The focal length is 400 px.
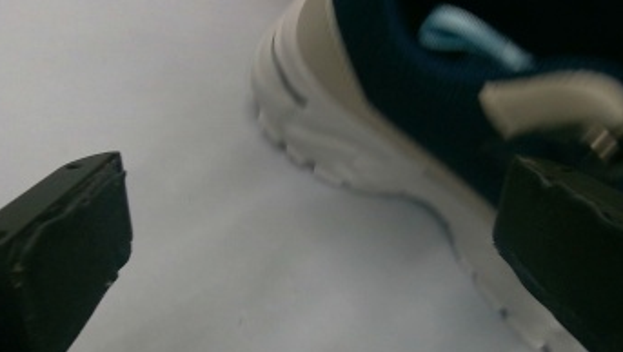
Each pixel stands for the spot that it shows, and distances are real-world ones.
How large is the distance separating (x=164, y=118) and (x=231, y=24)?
63 mm

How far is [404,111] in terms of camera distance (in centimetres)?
11.8

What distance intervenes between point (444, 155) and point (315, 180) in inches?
2.45

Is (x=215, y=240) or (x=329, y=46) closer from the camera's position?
(x=329, y=46)

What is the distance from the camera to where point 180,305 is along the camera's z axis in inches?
5.63

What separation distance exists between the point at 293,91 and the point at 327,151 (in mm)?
28

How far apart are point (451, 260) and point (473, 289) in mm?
13

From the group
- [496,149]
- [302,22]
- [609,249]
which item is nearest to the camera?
[609,249]

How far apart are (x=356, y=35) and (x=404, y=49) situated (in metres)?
0.015

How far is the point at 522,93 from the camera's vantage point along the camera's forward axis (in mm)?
100

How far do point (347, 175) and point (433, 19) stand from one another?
2.66 inches

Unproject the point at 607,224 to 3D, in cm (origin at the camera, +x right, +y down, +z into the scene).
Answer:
(4.8, 0.8, 6.7)

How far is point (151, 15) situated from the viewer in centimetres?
19.6

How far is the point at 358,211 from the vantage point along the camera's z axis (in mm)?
165

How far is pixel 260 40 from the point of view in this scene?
0.635 ft

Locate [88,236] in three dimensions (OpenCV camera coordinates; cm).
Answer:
(-4.2, 1.2, 7.2)

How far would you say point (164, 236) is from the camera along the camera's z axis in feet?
0.500

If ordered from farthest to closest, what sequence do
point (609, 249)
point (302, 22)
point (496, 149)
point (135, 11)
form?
point (135, 11) > point (302, 22) > point (496, 149) > point (609, 249)

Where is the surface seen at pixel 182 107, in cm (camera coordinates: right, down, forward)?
(-5.9, -3.1, 17.6)

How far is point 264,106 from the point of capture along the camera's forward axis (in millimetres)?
167

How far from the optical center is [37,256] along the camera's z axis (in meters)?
0.059

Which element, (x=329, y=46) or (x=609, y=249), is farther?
(x=329, y=46)

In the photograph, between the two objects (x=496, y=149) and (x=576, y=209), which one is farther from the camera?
(x=496, y=149)
